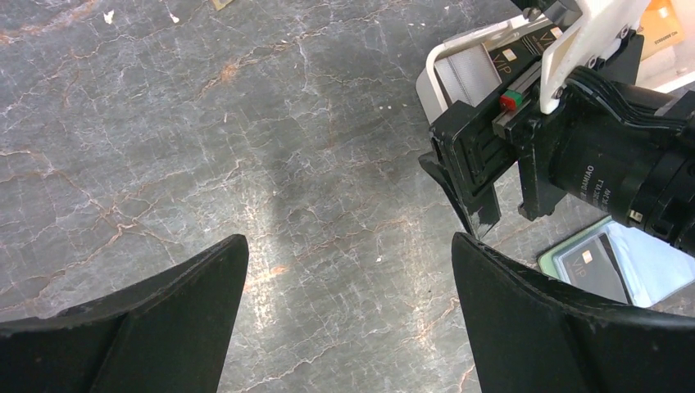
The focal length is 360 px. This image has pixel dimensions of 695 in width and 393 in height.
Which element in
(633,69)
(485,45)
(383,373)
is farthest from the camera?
(383,373)

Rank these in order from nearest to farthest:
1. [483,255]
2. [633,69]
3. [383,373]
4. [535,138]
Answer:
[483,255], [535,138], [633,69], [383,373]

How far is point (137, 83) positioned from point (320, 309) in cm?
23.7

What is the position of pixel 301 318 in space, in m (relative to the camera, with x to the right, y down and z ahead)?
(-0.045, 0.104, 0.305)

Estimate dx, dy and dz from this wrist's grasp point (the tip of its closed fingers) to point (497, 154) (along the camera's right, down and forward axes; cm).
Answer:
(7.4, -4.0, 2.7)

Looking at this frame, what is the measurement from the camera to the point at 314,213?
0.30m

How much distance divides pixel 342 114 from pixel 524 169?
0.546ft

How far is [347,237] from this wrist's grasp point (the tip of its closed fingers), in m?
0.16

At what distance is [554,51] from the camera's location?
13.5 centimetres

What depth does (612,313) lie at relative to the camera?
0.07 m

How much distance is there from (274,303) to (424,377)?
0.507ft

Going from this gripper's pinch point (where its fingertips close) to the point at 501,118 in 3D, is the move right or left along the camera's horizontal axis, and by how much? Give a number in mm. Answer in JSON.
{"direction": "right", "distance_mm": 67}

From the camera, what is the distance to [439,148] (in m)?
0.17

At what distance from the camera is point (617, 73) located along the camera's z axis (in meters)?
0.17

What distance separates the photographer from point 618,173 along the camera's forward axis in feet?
0.48

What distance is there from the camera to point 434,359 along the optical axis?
32.5 centimetres

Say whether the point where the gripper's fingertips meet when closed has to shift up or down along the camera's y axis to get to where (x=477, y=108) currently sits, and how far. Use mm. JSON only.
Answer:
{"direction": "up", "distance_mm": 58}

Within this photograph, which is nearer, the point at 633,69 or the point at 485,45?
the point at 633,69

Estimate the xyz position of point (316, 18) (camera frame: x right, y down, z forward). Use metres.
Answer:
(-0.030, -0.148, 0.291)

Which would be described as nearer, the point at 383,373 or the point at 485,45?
the point at 485,45

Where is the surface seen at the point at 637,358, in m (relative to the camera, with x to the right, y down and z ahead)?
(0.043, 0.024, 0.053)

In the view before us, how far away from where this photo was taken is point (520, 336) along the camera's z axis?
0.09 meters

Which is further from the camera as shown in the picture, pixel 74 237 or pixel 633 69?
pixel 74 237

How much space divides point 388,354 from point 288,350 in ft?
0.29

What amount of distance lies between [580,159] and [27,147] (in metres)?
0.37

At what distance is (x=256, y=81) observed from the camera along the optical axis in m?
0.29

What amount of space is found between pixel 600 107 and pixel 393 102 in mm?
174
